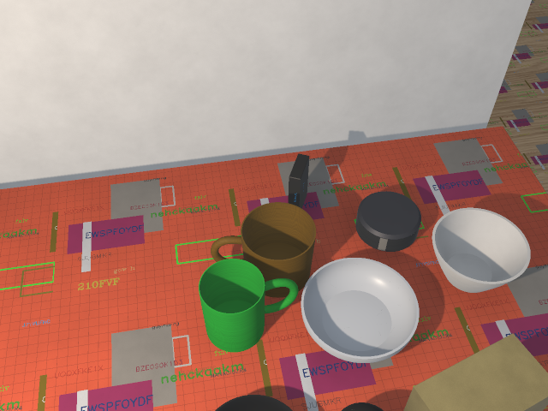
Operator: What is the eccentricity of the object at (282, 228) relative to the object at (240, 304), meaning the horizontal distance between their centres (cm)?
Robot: 9.7
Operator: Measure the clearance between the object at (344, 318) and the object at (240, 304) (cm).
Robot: 0.5
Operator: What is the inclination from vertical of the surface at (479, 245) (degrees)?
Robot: 27
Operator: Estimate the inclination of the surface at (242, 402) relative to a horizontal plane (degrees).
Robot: 83
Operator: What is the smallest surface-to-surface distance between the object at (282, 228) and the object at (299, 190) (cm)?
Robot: 4.8
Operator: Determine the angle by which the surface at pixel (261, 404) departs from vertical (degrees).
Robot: 10
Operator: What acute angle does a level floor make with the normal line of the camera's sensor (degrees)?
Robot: 49
